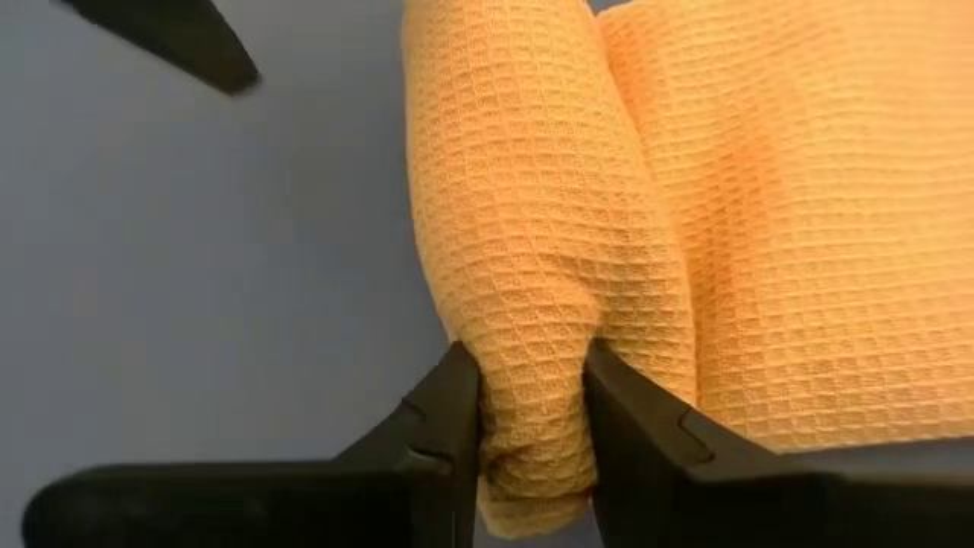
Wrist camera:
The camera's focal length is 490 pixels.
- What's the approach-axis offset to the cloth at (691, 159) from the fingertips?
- 4.2cm
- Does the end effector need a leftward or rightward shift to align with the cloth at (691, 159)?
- right
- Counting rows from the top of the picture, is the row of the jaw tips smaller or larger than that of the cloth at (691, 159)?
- larger
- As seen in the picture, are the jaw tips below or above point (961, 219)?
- below
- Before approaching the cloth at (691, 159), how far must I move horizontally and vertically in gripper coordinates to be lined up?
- right: 4.5cm; up: 3.9cm
